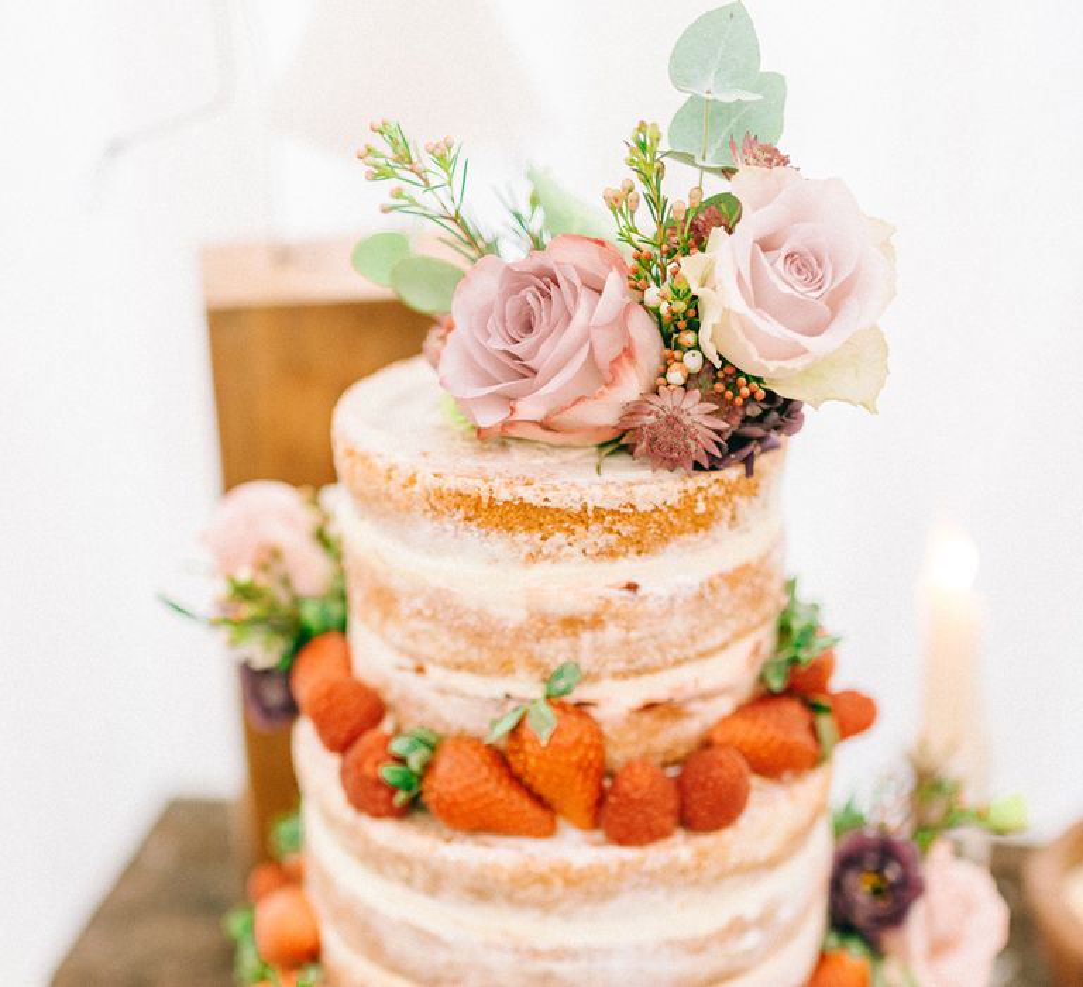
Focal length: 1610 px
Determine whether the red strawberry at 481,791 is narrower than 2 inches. Yes.
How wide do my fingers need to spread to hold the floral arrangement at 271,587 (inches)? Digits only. 2.7
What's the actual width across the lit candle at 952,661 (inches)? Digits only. 0.8
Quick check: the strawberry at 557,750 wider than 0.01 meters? Yes.
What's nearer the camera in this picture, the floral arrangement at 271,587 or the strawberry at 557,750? strawberry
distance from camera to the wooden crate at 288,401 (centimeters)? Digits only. 71.8
